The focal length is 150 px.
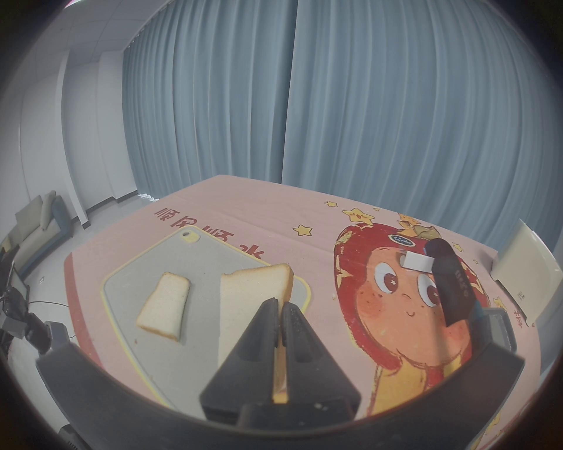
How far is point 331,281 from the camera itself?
19.4 cm

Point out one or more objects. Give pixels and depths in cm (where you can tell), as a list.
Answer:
- white tag (418, 262): 20.2 cm
- grey cutting board (127, 280)
- cream toaster (524, 269)

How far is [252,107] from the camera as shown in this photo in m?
0.834

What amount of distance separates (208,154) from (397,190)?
58.23 inches

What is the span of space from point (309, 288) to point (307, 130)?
91.8cm

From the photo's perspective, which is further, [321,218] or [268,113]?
[268,113]

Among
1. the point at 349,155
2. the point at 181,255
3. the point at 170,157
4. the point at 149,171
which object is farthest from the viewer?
the point at 149,171

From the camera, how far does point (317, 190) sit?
0.968 meters

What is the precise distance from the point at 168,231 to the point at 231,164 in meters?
1.034

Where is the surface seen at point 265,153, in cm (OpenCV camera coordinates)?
(-11.0, -49.5, 98.1)

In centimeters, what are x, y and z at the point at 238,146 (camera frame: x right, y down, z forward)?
(-32.8, -60.2, 105.8)

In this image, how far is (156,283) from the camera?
0.161 m

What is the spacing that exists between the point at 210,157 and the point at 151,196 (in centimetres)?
183.7

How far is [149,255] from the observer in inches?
7.84

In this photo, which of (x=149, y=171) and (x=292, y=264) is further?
(x=149, y=171)

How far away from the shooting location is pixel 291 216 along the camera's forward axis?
33.3 centimetres

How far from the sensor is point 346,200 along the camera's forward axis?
0.432 m

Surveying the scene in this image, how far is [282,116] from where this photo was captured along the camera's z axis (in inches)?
32.09
